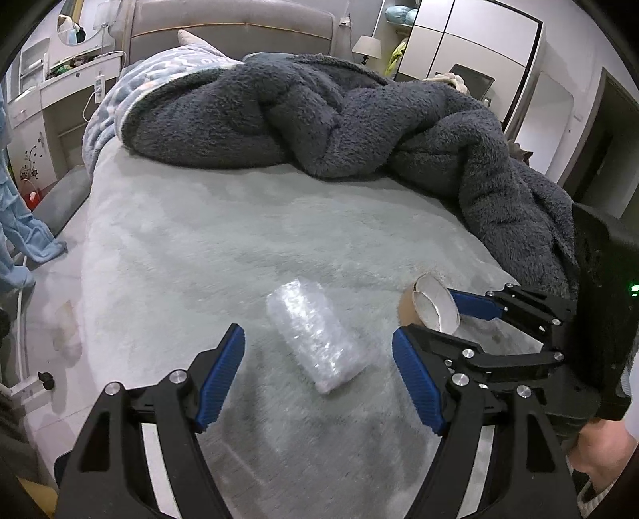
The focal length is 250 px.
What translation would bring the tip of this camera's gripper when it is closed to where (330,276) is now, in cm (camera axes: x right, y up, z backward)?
(1.0, 2.6, -4.8)

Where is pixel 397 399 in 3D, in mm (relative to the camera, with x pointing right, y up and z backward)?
(47, -80, -125)

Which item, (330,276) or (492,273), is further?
(492,273)

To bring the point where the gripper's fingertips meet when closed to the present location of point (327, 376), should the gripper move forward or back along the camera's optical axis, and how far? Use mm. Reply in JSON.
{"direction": "back", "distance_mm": 22}

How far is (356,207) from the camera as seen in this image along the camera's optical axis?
9.85 inches

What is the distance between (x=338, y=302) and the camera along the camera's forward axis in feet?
0.54

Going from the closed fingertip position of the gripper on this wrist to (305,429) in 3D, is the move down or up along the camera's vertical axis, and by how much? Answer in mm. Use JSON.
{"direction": "down", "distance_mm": 51}

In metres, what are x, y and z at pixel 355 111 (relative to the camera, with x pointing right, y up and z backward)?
(0.047, 0.187, -0.258)

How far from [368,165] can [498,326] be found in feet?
0.75

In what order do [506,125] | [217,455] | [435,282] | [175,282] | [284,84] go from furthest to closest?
[506,125], [284,84], [435,282], [175,282], [217,455]

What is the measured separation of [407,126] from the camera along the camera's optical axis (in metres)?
0.24

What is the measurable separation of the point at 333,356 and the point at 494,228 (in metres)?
0.27

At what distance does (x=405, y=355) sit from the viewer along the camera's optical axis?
9.9cm

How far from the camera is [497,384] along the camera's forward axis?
0.07 m

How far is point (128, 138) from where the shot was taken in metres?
0.23

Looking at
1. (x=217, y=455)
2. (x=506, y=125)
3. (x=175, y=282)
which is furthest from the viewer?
(x=506, y=125)

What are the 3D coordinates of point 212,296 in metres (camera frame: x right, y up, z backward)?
(-0.069, -0.021, -0.150)

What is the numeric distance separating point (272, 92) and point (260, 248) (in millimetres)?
165

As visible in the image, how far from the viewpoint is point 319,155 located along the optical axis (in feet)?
0.87

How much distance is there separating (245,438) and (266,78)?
290mm

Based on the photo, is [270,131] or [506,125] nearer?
[270,131]

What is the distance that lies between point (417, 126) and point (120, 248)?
13.52 inches

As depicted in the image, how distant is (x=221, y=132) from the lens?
8.49 inches

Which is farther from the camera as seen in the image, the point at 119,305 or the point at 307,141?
the point at 307,141

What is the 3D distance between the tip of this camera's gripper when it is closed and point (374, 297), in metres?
0.06

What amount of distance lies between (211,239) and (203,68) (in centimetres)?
27.5

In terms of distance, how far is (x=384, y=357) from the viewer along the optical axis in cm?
14.3
